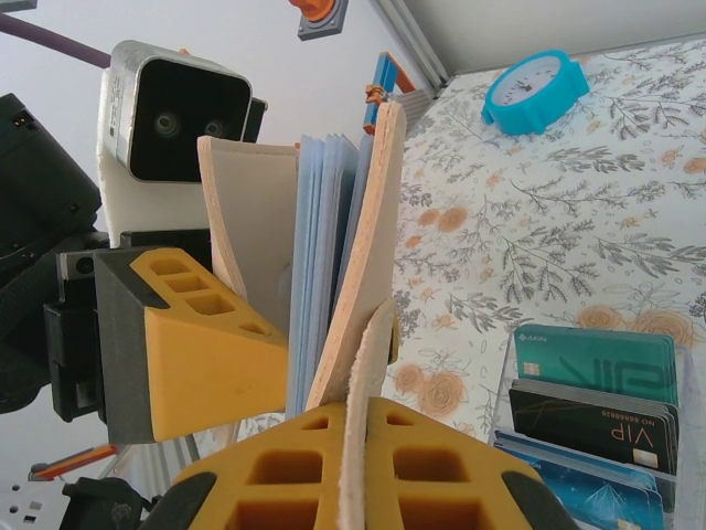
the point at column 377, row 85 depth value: 78.0cm.
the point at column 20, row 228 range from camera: 18.7cm.
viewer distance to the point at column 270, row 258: 13.7cm.
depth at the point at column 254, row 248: 13.3cm.
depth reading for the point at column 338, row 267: 9.7cm.
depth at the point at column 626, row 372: 24.9cm.
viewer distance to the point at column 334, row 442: 7.2cm.
